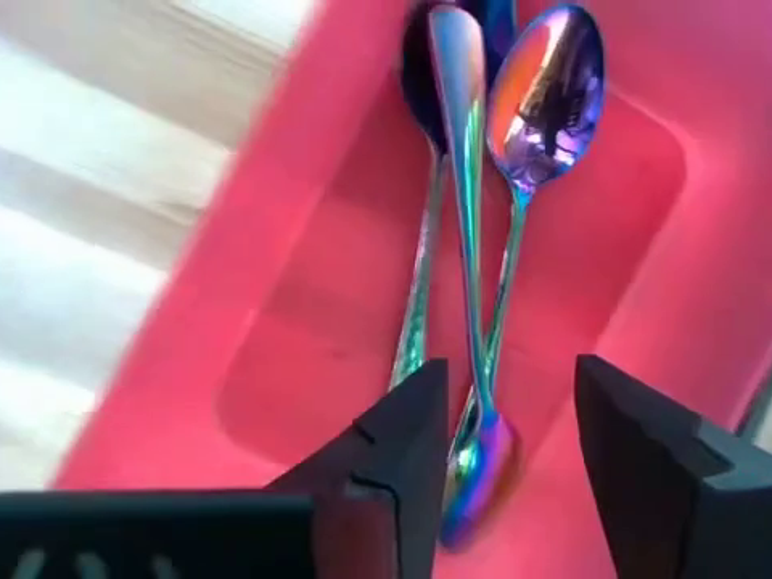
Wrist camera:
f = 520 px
- Please say if the smooth silver spoon @ (549, 86) is on the left or right of the tool.
A) right
B) left
- A)
- Advance the TCP 20 cm along its approach direction: would it remain short of the smooth silver spoon @ (549, 86)?
A) No
B) Yes
- A)
- how far is the smooth silver spoon @ (549, 86) off the gripper line vertically in the hand cam
A) 5.8 cm down
B) 5.8 cm up
- B)
